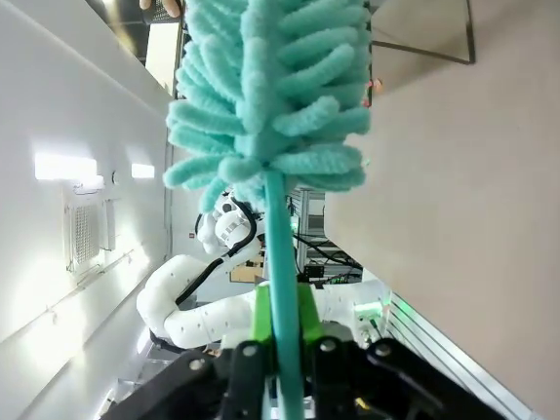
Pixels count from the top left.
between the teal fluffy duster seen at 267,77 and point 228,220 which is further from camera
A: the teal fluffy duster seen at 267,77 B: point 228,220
B: point 228,220
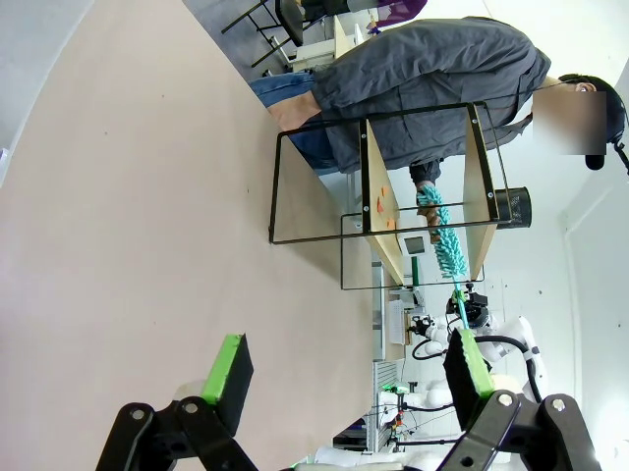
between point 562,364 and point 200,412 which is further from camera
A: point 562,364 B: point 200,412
A: point 562,364
